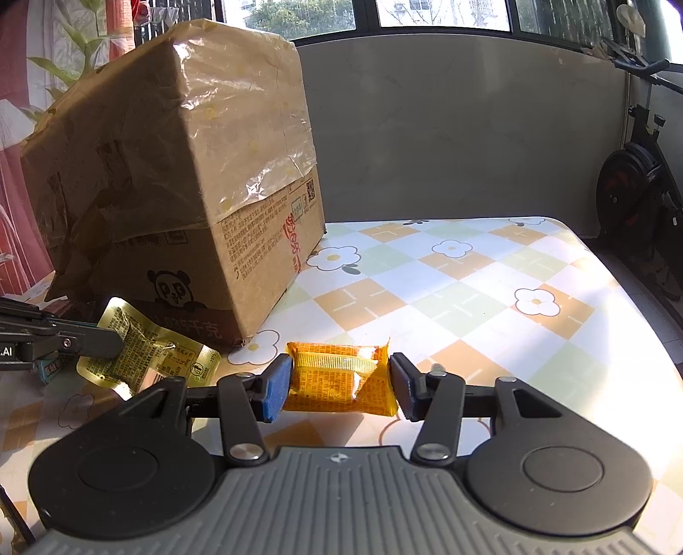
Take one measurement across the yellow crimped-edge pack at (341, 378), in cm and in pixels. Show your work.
Actual size ≈ 2.9 cm
Endpoints: (340, 411), (343, 345)
Size in pixels = √((343 - 340)² + (411 - 345)²) = 66 px
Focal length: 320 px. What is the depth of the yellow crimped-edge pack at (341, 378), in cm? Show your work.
Depth = focal length · actual size / size in pixels = 320 · 2.9 / 66 = 14.1 cm
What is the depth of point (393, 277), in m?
0.28
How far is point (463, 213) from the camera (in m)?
1.42
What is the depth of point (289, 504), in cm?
4.3
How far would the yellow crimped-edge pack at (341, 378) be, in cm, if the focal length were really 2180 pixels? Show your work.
Depth = focal length · actual size / size in pixels = 2180 · 2.9 / 66 = 95.8 cm
